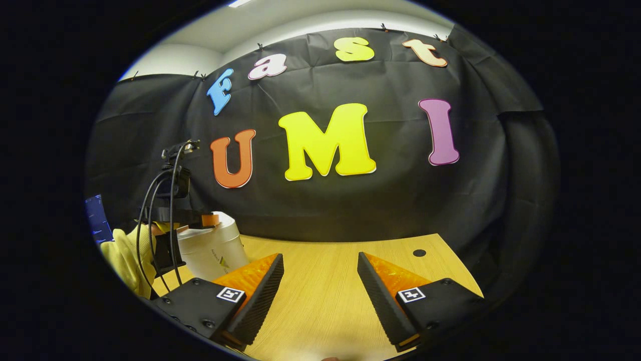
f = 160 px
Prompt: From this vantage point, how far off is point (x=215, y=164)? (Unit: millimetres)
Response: 773 mm.

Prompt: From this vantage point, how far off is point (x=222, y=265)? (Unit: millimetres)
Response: 314 mm.

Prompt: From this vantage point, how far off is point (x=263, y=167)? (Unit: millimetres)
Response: 693 mm.

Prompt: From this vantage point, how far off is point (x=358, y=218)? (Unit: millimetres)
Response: 646 mm.

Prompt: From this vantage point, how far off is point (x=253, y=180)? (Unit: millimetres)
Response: 715 mm.

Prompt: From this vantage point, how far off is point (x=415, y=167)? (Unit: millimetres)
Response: 537 mm.

